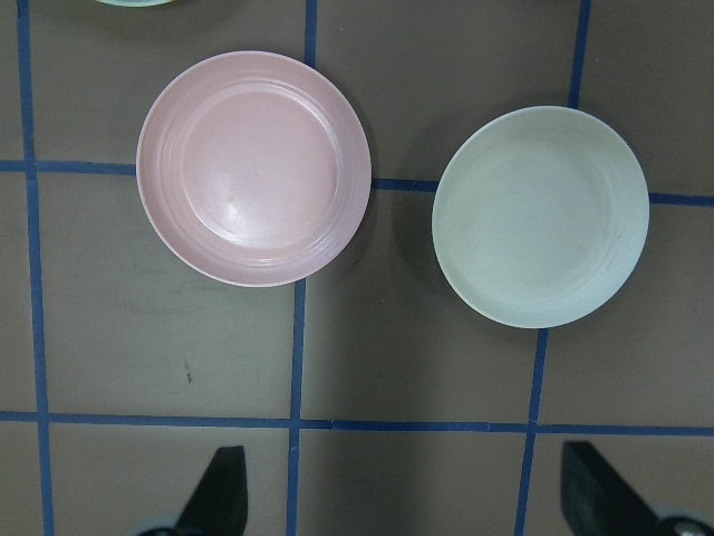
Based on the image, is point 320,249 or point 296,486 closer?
point 320,249

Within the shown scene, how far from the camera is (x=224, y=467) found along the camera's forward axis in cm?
13.4

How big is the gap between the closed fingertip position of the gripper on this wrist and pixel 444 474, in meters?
0.42

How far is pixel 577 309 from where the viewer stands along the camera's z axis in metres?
0.49

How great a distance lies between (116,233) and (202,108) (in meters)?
0.14

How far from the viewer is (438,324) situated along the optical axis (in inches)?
20.11

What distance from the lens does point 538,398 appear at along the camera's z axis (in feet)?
1.74

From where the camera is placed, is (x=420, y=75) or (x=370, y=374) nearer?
(x=420, y=75)

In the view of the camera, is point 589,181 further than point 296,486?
No

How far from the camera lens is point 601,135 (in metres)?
0.46

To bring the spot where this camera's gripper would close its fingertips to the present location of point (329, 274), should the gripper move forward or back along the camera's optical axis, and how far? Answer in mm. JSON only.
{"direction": "forward", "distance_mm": 336}

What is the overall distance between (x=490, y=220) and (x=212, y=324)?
28.4 centimetres

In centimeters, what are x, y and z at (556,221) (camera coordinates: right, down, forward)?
(18.5, -4.3, 49.3)

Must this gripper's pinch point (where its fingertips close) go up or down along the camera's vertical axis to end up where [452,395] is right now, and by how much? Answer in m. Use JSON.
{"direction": "down", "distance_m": 0.073}

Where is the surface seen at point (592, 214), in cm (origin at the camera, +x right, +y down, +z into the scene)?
(22.1, -5.0, 49.3)

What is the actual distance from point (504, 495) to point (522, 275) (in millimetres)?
240

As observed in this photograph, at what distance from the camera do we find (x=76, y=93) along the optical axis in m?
0.45

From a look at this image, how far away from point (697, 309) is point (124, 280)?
568mm

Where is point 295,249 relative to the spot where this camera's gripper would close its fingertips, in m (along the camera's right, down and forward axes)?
(-0.075, -0.075, 0.324)

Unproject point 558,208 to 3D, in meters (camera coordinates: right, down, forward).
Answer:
(0.187, -0.056, 0.491)

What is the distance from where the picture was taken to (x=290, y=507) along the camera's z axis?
537 mm

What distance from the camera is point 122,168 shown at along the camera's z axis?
46.7 centimetres

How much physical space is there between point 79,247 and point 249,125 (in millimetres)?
194

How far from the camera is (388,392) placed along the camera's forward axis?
520 mm

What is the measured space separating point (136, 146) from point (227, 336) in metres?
0.19
